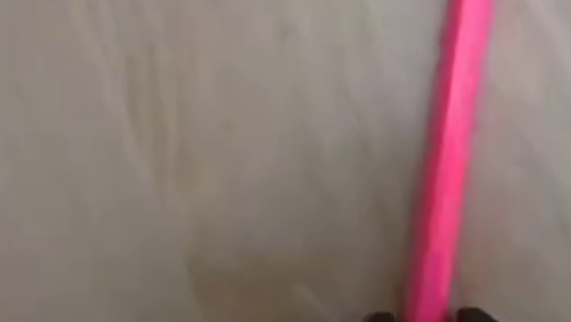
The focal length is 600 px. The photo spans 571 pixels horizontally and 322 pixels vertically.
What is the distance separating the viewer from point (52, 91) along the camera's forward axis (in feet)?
0.337

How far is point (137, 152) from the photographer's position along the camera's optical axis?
0.331 feet

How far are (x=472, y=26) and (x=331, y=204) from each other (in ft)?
0.115

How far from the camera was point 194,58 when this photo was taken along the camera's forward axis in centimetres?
9.9

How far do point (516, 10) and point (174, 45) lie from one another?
0.053 m

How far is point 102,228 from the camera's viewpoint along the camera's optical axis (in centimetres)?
10.2

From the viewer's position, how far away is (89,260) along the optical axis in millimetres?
103

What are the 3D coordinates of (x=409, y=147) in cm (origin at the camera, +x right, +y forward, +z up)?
(2.0, 9.4, 0.2)

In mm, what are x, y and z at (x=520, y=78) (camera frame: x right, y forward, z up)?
(37, 91, 13)

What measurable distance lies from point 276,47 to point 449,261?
44mm

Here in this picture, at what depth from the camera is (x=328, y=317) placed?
9.7 cm

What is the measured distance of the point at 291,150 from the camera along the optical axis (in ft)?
0.318

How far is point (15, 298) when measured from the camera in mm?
105

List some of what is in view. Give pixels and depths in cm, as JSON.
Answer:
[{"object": "thin pink stick", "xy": [451, 117], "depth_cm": 9.2}]
